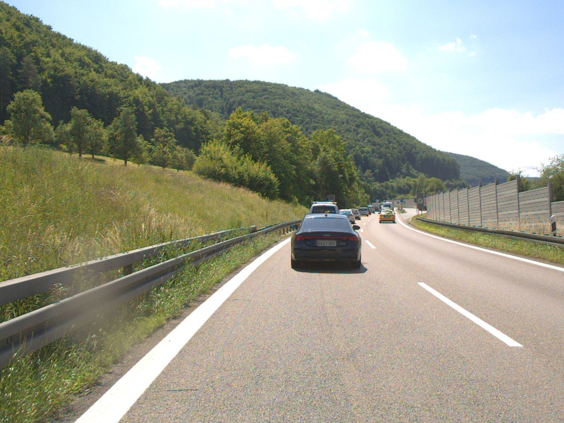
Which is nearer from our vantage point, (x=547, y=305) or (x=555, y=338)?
(x=555, y=338)

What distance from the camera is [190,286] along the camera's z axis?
379 inches

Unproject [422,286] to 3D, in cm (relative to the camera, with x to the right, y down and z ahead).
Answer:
(286, 146, 1189)

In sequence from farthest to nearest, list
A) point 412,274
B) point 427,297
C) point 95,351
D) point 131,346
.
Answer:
point 412,274
point 427,297
point 131,346
point 95,351

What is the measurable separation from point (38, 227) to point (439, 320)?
8.63 metres

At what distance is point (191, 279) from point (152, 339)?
3307mm

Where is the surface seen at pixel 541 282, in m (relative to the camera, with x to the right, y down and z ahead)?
(5.70, 1.48, 12.70)

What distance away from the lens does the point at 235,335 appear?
7311 millimetres

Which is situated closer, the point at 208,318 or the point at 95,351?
the point at 95,351

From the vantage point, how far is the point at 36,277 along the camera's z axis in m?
5.62

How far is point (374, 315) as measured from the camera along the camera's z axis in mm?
8587

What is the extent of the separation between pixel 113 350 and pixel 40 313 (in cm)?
124

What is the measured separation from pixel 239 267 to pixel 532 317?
8.65m

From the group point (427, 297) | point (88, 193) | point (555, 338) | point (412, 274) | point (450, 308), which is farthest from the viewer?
point (88, 193)

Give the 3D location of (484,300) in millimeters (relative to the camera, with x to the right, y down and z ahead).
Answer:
(3509, 1477, 10094)

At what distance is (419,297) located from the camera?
10643mm

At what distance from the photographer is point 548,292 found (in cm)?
1109

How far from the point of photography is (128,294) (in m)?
7.41

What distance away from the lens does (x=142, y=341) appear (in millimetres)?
6821

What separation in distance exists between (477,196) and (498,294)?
27493mm

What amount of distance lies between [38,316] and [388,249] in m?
19.3

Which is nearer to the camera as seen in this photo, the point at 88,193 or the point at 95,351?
the point at 95,351

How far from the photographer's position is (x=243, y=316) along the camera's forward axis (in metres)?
8.50
